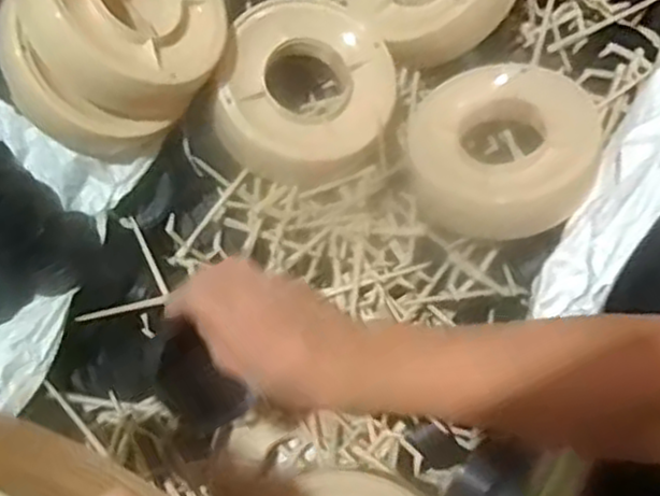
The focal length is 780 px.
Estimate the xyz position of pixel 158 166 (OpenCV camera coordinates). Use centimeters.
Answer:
(-15.0, -6.9, 68.0)

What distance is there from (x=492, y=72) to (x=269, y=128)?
0.612 ft

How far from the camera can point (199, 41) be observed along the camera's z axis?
61.8cm

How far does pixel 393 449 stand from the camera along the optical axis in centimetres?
62.1

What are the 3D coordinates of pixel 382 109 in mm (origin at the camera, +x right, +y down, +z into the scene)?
(40, -110, 662)

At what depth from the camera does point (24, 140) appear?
64.9 cm

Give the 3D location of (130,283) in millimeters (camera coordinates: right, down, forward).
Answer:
(-170, 31, 656)

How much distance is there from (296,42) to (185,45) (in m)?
0.113

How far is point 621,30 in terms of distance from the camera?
0.788 meters

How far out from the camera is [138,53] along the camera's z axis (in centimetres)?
58.7

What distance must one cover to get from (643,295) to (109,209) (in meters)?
0.413

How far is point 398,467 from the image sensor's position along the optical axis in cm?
61.8

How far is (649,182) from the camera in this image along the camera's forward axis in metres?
0.613

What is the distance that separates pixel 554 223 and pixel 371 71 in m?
0.196

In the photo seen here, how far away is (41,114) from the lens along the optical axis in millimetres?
608

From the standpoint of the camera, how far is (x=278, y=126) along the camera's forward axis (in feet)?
2.159

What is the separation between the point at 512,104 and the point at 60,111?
1.183 feet

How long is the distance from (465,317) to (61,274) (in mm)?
343
